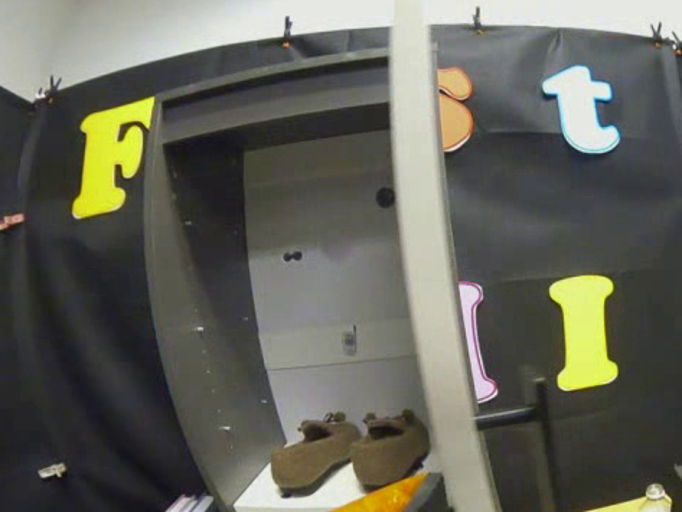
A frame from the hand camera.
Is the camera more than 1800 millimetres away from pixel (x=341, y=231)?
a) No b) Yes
a)
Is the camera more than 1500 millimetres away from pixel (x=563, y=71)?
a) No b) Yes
a)
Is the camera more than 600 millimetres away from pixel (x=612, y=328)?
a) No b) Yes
b)
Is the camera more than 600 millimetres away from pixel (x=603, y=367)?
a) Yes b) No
a)
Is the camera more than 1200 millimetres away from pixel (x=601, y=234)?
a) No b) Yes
a)
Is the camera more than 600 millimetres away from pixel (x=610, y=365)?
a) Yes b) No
a)
